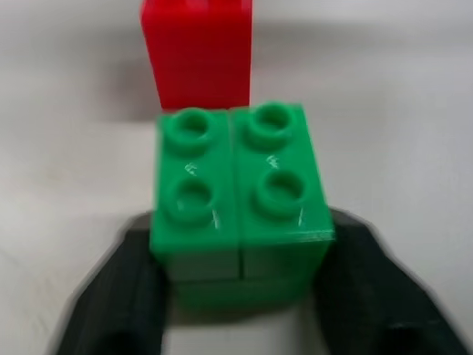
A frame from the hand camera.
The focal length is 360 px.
The object referred to as the green cube near [195, 227] is roughly 0.038 m long.
Side to side, the width of the green cube near [195, 227] is about 0.016 m.
The distance between the lens and the green cube near [195, 227] is 0.069 m.
